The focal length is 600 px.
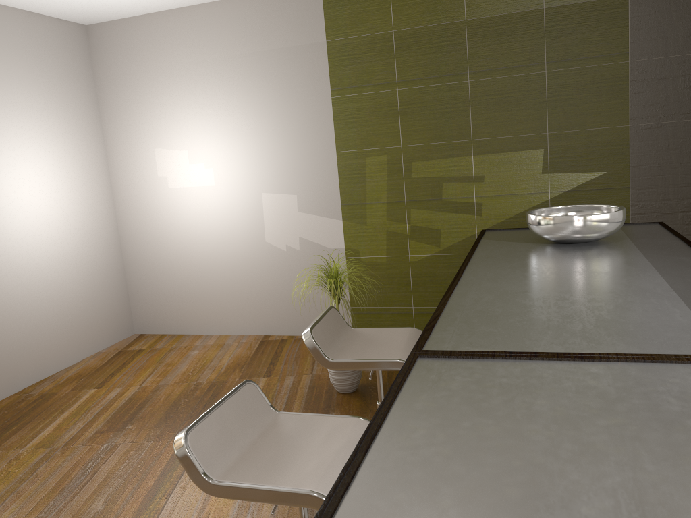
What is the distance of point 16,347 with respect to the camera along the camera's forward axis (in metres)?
4.34

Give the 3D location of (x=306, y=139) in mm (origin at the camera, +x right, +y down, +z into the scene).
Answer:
(-311, -945, 4720)

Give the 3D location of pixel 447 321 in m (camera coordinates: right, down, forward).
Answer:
(0.21, 0.13, 1.25)

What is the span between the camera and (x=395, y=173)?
14.9 feet

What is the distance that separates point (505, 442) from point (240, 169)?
14.6 ft

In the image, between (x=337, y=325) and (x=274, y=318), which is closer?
(x=337, y=325)

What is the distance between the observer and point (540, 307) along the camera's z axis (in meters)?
1.29

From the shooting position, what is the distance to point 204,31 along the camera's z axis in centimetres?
480

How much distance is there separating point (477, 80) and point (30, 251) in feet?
11.5

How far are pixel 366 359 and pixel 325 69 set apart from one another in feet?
9.82

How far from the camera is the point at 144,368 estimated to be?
459 centimetres

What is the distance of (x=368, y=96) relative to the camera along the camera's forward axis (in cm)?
451

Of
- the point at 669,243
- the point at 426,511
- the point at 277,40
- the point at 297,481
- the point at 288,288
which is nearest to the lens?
the point at 426,511

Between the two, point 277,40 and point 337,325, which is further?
point 277,40

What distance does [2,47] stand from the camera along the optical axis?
430 centimetres

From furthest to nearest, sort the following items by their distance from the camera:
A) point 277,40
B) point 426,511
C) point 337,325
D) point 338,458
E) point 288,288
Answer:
point 288,288
point 277,40
point 337,325
point 338,458
point 426,511

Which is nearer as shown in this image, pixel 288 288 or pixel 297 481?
pixel 297 481

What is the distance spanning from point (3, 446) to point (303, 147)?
287 cm

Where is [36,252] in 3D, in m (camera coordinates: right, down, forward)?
(-2.34, -0.05, 4.53)

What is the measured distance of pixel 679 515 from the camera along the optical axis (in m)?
0.57

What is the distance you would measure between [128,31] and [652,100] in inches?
160

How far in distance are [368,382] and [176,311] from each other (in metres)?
2.27

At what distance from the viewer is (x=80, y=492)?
2.88 metres
